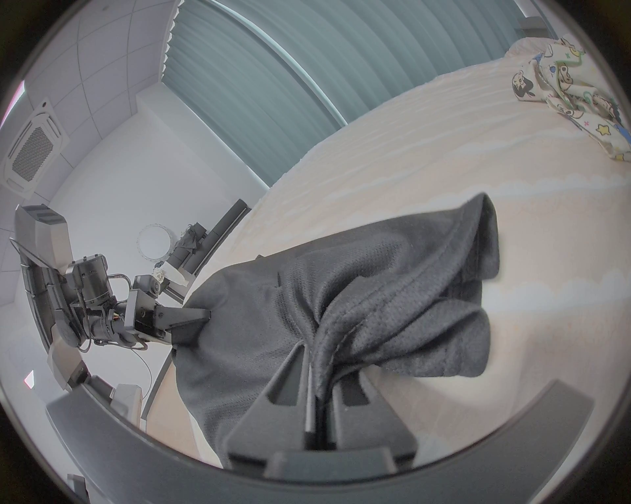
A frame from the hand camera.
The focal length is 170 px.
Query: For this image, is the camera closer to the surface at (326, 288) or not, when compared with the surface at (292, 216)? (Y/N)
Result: Y
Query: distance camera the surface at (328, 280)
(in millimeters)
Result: 93
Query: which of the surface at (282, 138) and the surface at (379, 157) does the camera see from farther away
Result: surface at (282, 138)
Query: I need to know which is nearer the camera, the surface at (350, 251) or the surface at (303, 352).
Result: surface at (303, 352)
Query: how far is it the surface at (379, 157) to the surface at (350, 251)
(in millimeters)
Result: 230
